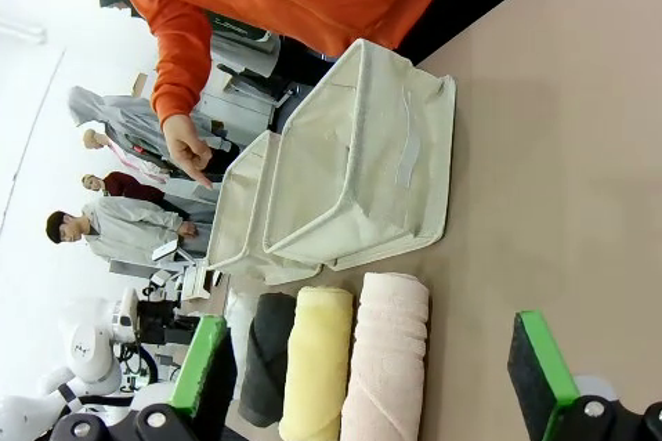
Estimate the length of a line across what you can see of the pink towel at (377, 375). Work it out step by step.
True size ≈ 7.4 cm
Edge pixels: (351, 372), (422, 382)
Size in the image = √((422 - 351)² + (382 - 372)²) = 72 px
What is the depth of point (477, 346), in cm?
45.7
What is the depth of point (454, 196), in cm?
55.3
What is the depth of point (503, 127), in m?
0.51
